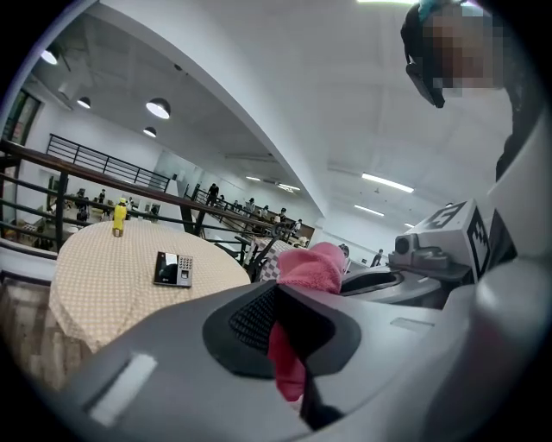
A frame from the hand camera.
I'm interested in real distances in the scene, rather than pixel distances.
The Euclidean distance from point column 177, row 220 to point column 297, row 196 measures 626.8 centimeters.
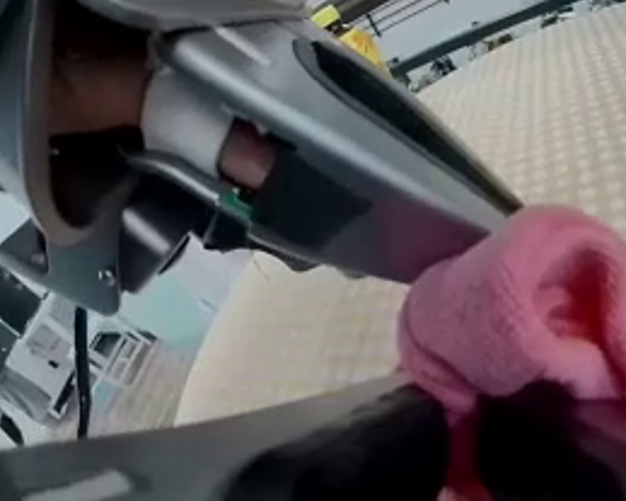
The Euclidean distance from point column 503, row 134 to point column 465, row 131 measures 7.5 centimeters.
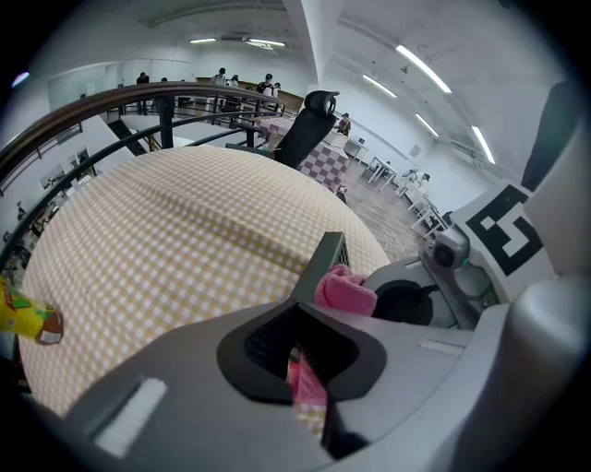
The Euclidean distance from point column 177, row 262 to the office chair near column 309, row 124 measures 92.1 centimeters.
